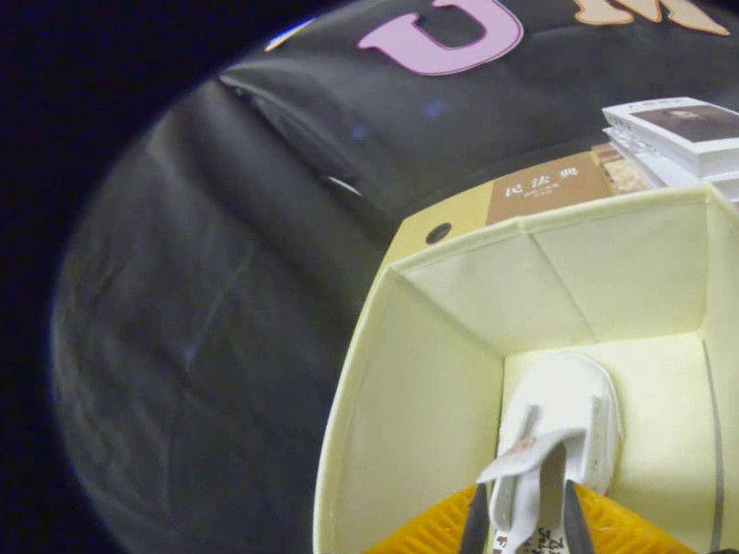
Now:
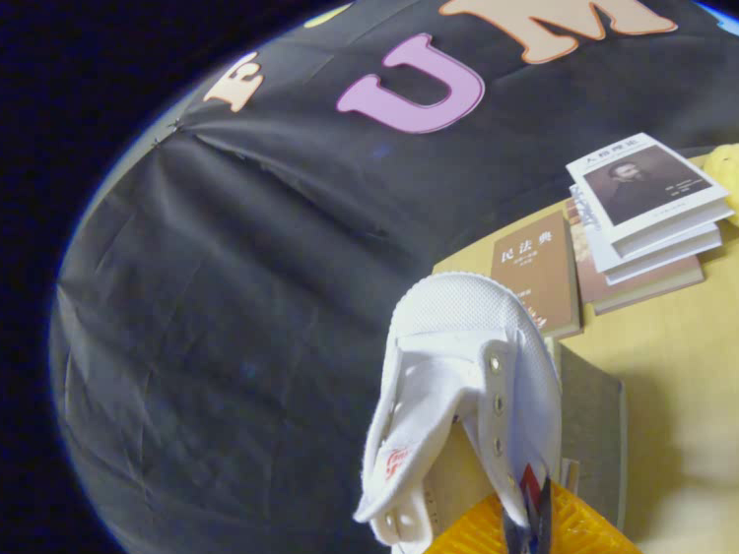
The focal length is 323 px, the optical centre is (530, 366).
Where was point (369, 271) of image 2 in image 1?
[323, 218]
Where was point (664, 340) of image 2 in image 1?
out of view
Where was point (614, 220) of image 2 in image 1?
[690, 140]
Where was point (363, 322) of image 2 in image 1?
[302, 273]
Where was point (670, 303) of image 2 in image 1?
out of view
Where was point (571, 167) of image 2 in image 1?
[608, 110]
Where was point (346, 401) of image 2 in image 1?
[265, 376]
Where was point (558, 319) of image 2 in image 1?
hidden
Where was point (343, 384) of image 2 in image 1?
[264, 352]
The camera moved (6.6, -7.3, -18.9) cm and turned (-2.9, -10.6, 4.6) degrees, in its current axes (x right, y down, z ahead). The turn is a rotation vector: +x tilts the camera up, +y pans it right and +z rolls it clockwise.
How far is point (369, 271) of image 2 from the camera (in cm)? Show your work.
Match in image 1: (323, 218)
Lens distortion: too large to triangulate
Depth ≈ 80.8 cm
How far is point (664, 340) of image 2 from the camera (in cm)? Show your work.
Match in image 1: out of view, so can't triangulate
Depth ≈ 38.8 cm
